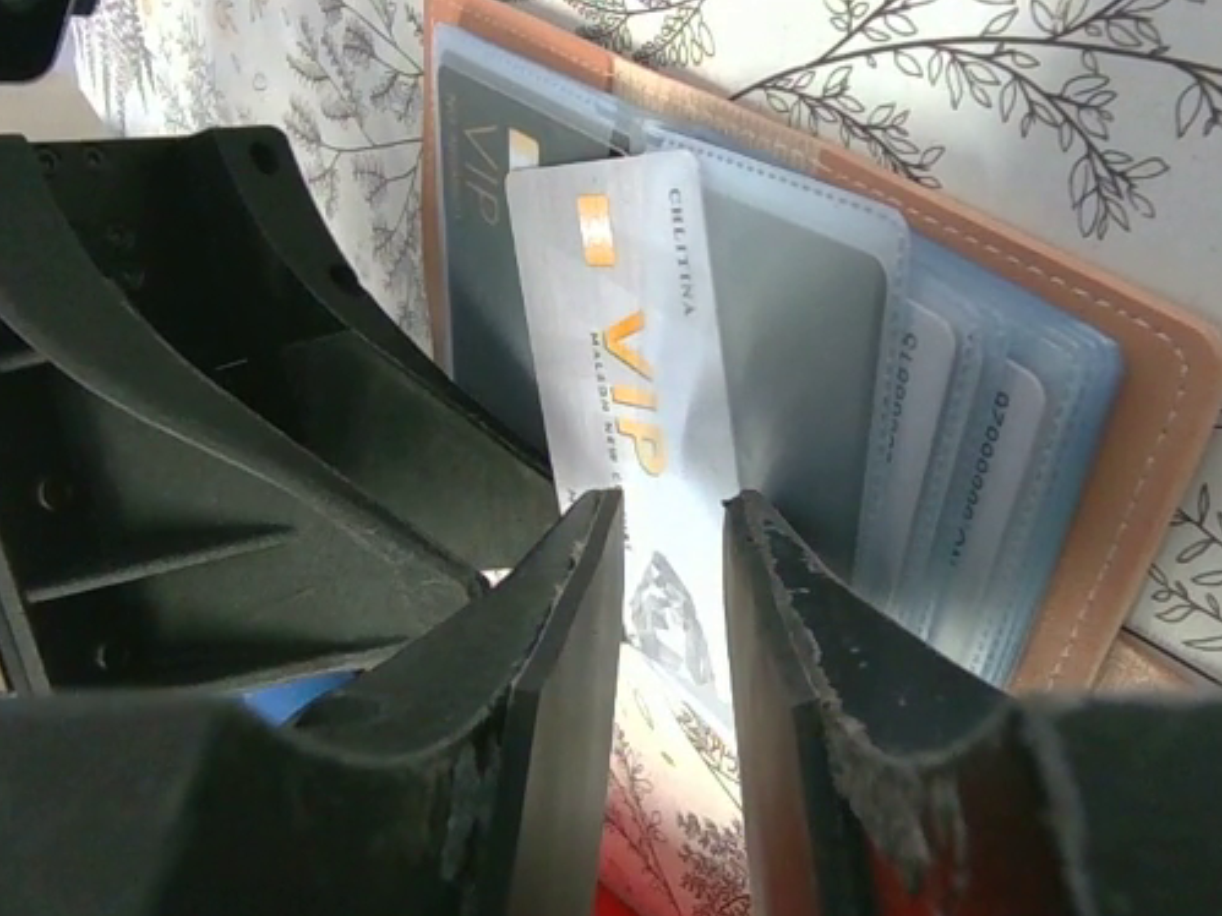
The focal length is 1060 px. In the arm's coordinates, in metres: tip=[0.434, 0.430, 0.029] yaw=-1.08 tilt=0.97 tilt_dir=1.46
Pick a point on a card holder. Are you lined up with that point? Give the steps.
Card holder: pixel (1176, 358)
Where the gripper would land if it went straight down: (794, 456)
Offset right in the image ≈ 0.056 m
Offset up in the image ≈ 0.033 m
Image right, in the arm's axes = (cos(yaw), sin(yaw)) = (cos(-1.08), sin(-1.08)) = (0.471, -0.882)
Image up, in the arm's axes = (-sin(yaw), cos(yaw)) = (0.882, 0.471)
Move = offset right × image right + offset up × image up = 0.056 × (0.471, -0.882) + 0.033 × (0.882, 0.471) = (0.055, -0.034) m
New position = tip + move = (0.434, 0.430) + (0.055, -0.034) = (0.489, 0.396) m
Distance to move = √(0.055² + (-0.034)²) = 0.065 m
Lined up (within 0.02 m)? 0.065 ≥ 0.02, so no
